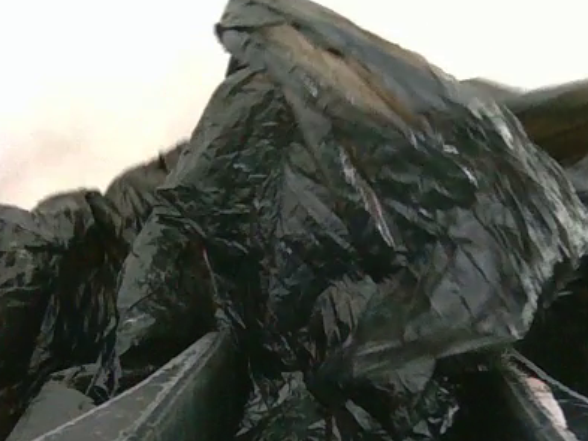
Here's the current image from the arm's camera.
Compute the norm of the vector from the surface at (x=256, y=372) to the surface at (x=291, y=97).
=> Approx. 5.4 cm.
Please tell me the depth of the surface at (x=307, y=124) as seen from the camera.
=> Approx. 12.0 cm.
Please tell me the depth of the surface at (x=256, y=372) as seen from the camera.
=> Approx. 13.0 cm.
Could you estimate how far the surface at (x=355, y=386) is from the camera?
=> Approx. 11.1 cm.
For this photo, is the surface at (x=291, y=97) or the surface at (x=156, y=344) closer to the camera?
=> The surface at (x=291, y=97).
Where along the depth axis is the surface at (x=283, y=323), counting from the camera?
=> Approx. 12.3 cm.
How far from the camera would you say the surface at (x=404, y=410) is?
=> Approx. 11.0 cm.
